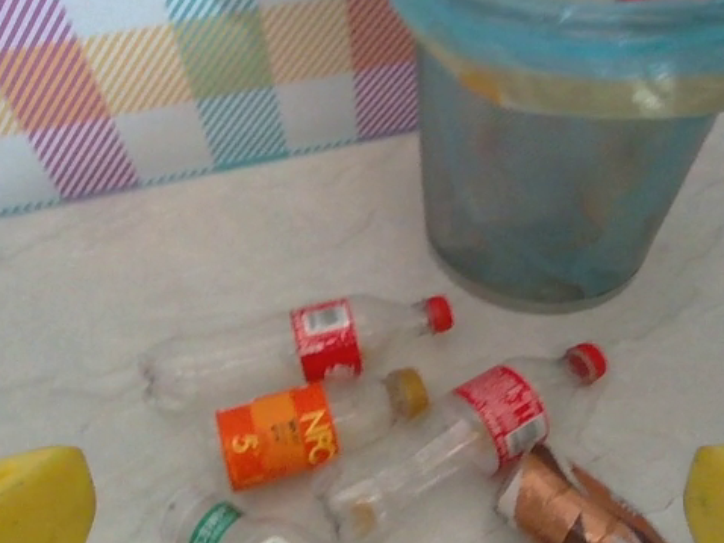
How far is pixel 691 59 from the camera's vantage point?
29.9 cm

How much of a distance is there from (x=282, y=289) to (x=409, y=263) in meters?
0.12

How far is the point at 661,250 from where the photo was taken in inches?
22.06

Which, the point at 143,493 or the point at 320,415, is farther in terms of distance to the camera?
the point at 143,493

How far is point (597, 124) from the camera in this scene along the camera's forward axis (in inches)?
13.73

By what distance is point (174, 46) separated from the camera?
595mm

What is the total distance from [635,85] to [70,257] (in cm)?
53.8

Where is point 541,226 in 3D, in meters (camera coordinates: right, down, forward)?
(0.134, -0.034, 0.438)

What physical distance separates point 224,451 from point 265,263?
22.7 centimetres

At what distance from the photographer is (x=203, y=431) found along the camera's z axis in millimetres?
469

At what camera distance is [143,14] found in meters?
0.56

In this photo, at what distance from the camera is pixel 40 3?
538 mm

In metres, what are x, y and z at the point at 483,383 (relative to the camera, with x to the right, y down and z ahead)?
(0.086, 0.079, 0.419)

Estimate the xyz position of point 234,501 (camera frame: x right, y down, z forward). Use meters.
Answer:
(-0.091, 0.164, 0.430)

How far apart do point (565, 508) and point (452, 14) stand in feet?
0.98

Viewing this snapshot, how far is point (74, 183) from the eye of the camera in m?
0.68

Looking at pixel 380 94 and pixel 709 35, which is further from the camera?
pixel 380 94

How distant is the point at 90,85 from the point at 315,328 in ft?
1.20

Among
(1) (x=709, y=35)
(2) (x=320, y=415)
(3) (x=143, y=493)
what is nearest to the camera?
(1) (x=709, y=35)

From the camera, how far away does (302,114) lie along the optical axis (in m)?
0.69

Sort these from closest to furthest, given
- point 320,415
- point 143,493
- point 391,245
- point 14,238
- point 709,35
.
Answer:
point 709,35 < point 320,415 < point 143,493 < point 391,245 < point 14,238

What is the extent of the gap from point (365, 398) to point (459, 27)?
263mm
